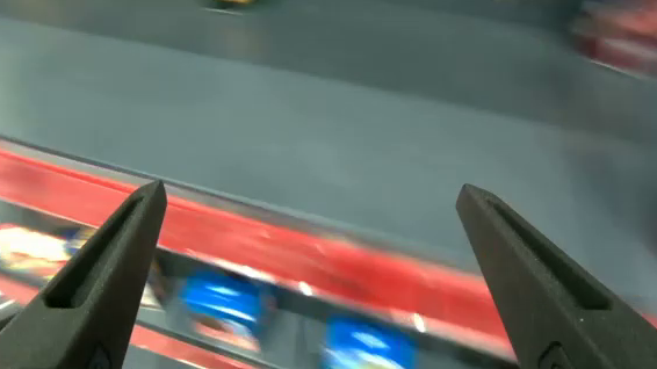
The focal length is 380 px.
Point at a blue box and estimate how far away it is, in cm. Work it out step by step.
Position in the image: (370, 351)
Endpoints: (326, 346), (413, 364)
Apparent size = √((413 − 326)² + (364 − 346)²) = 89 px
Real size ≈ 9.7 cm
Distance from the camera = focal length × real size ÷ apparent size = 380 × 9.7 ÷ 89 = 41.4 cm
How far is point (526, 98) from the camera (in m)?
0.280
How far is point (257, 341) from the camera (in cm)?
49.0
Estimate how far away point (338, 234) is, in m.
0.219
